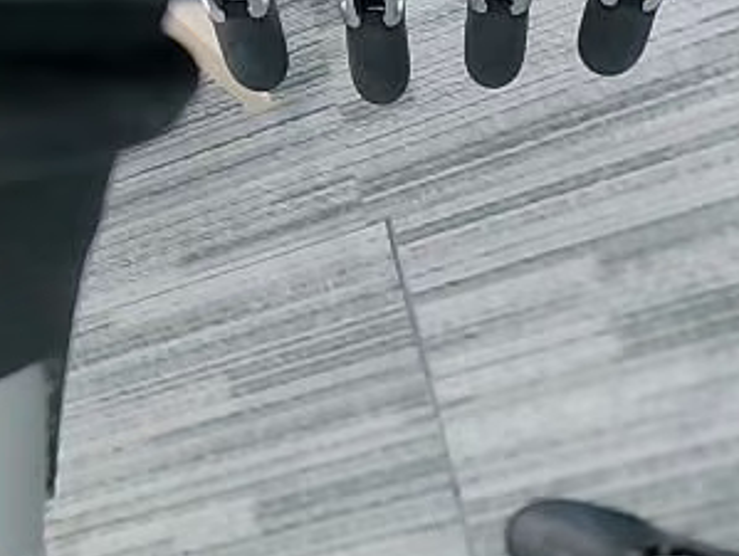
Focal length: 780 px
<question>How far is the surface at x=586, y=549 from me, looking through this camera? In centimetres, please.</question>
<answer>54.9 centimetres</answer>
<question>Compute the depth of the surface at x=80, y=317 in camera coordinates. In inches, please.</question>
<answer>28.1 inches</answer>
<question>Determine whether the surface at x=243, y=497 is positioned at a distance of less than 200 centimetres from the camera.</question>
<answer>yes</answer>
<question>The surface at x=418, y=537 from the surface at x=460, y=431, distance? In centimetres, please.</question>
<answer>8.7 centimetres</answer>
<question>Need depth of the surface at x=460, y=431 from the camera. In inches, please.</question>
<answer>23.9 inches</answer>
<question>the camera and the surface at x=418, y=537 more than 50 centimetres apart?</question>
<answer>yes</answer>
